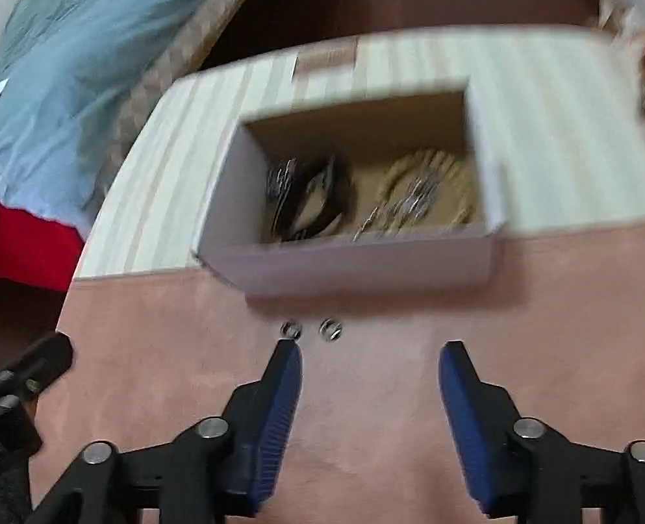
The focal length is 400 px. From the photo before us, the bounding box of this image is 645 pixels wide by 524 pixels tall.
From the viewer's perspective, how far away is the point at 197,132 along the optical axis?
42.8cm

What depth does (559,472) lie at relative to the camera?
5.8 cm

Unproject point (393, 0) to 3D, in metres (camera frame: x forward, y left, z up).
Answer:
(1.276, -0.245, 0.992)

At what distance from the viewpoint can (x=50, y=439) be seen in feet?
1.001

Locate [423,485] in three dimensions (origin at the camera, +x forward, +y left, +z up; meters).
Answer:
(0.202, -0.055, -0.131)

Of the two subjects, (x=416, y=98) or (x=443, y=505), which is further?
(x=416, y=98)

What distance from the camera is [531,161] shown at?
275 millimetres

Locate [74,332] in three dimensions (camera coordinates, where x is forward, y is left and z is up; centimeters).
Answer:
(35.3, 25.8, -7.3)

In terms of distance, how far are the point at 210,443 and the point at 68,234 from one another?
0.591 m

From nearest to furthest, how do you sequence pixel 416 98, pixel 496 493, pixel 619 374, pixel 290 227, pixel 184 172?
pixel 496 493
pixel 619 374
pixel 416 98
pixel 290 227
pixel 184 172

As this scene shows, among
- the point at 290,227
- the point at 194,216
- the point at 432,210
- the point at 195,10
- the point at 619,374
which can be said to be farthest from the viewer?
the point at 195,10

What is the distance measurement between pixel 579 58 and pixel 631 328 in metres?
0.285

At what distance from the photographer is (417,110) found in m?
0.265

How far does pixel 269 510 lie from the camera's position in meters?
0.223

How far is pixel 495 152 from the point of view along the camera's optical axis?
28.9 centimetres

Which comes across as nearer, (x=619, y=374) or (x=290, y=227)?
(x=619, y=374)

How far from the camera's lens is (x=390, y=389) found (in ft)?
0.773

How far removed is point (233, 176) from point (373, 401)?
18.4cm

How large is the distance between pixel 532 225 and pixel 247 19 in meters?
1.749

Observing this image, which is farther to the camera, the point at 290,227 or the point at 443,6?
the point at 443,6

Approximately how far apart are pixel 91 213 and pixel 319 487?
457 mm

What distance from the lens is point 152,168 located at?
1.406 feet

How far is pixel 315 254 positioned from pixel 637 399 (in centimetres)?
21.6
